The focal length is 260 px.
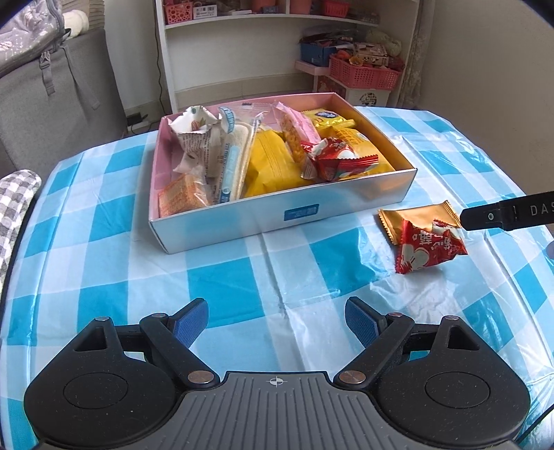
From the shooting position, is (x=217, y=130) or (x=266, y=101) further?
(x=266, y=101)

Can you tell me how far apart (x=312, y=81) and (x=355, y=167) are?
1306mm

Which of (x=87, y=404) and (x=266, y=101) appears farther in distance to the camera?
(x=266, y=101)

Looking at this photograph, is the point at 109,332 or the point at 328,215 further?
the point at 328,215

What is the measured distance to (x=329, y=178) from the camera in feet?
0.666

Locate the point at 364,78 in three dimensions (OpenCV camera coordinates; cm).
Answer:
(35.8, -66.7, 87.7)

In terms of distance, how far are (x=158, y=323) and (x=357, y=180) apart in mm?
191

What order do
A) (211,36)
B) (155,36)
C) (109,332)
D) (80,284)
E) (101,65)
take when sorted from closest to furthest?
1. (109,332)
2. (80,284)
3. (101,65)
4. (155,36)
5. (211,36)

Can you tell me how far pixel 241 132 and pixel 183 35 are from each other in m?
1.064

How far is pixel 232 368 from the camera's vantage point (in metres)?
0.165

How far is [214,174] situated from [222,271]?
3.83 inches

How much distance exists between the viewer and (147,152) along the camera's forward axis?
1.028 feet

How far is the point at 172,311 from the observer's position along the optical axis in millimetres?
188

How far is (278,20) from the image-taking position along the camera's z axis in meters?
0.899

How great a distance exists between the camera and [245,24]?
0.874 m

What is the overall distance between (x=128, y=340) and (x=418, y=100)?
1351 mm

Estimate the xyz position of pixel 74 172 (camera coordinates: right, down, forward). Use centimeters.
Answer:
(-30.4, -10.0, 29.0)

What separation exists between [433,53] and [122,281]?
4.230ft

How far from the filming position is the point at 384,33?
803mm

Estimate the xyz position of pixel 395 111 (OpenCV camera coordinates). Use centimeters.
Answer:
(23.3, -25.5, 43.0)

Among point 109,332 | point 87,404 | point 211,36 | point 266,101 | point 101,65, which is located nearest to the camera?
point 87,404

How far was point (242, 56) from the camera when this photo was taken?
100.9cm

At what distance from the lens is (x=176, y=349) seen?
0.072 meters
